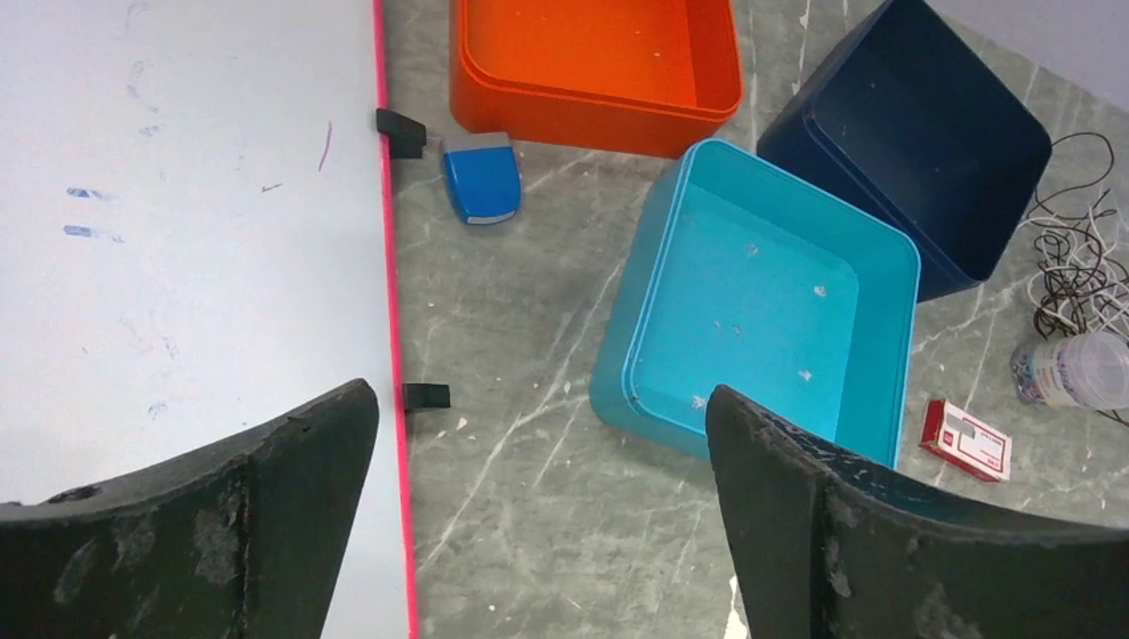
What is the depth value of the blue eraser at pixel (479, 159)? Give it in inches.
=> ~14 in.
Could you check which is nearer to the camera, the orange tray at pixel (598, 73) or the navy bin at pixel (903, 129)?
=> The orange tray.
